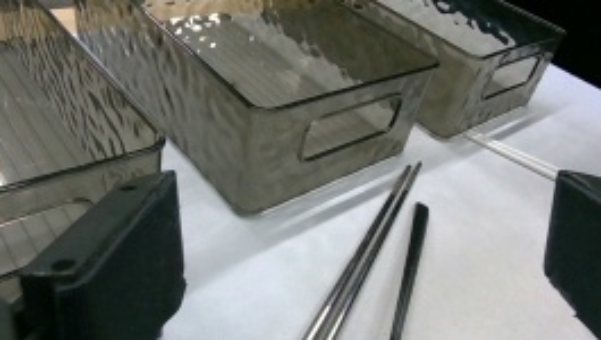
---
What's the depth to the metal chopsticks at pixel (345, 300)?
around 25.6 centimeters
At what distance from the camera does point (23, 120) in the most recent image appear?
around 32.0 centimeters
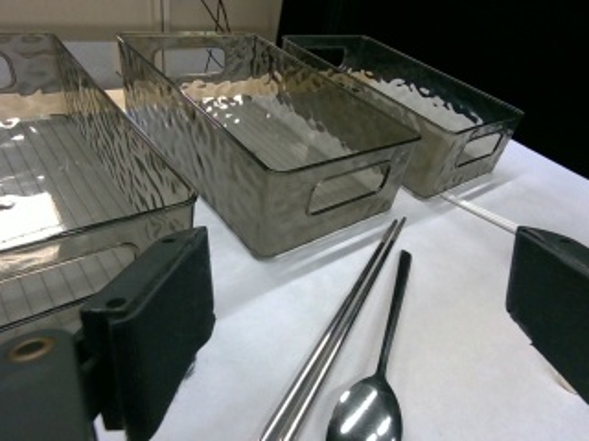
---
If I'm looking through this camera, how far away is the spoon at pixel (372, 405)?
around 20.7 centimeters
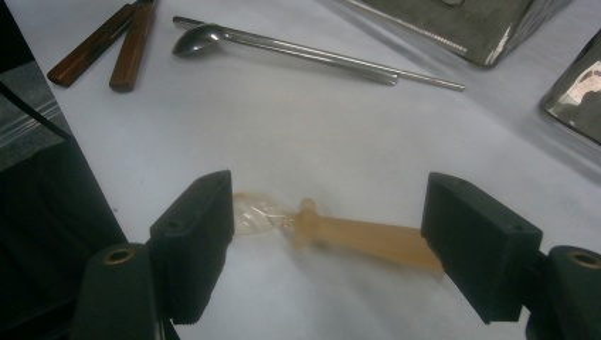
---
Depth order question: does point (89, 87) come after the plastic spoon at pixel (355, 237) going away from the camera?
yes
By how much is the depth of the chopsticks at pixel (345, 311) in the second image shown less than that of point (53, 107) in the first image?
6.8 centimeters
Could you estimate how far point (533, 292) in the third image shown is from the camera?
around 6.5 centimeters
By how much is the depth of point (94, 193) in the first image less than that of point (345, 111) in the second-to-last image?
18.4 centimeters
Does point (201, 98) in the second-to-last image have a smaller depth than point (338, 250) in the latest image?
no
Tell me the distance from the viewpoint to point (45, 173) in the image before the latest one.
around 32.4 centimeters
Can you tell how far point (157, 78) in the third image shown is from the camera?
around 23.7 centimeters
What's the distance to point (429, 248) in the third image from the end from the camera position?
around 29.7 centimeters
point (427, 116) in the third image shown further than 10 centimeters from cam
yes
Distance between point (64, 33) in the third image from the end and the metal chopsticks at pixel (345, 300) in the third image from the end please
around 20.9 centimeters
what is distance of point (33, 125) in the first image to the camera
around 31.9 centimeters
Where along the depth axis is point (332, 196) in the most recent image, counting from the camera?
around 17.7 centimeters
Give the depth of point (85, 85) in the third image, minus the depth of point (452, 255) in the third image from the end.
-5.5 centimeters
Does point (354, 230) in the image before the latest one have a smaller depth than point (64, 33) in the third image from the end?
no
